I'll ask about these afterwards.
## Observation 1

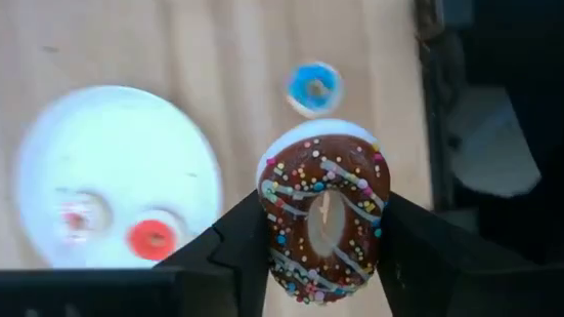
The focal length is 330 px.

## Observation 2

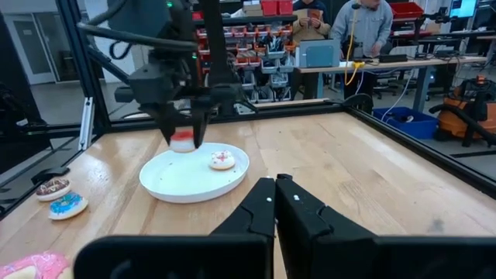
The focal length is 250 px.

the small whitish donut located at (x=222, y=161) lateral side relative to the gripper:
left
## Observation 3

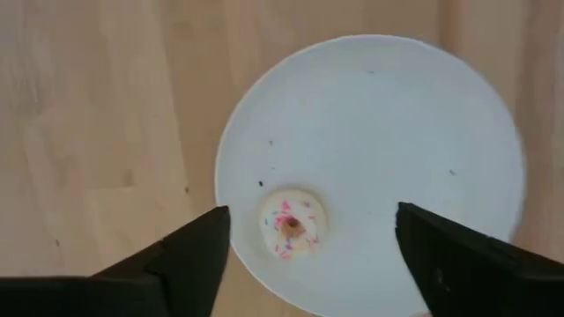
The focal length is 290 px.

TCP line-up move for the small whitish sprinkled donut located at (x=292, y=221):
0.2 inches left, 2.0 inches down
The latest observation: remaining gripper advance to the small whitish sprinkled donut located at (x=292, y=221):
3.0 inches
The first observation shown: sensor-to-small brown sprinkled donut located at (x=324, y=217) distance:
3.5 inches
